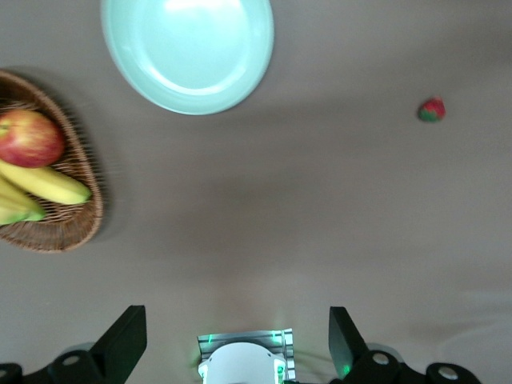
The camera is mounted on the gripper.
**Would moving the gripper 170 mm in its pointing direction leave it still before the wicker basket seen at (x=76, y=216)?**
yes

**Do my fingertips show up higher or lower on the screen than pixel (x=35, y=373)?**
higher

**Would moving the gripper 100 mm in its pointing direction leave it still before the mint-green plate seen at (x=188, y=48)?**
yes

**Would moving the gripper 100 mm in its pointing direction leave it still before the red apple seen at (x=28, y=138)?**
yes

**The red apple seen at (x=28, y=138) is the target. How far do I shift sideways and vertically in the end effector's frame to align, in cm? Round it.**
left: 27, then up: 11

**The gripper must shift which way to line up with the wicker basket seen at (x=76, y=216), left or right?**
left

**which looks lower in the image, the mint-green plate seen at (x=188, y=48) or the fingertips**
the fingertips

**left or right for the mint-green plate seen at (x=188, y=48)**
left

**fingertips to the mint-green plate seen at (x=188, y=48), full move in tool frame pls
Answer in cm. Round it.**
left: 8, then up: 23, then forward: 25

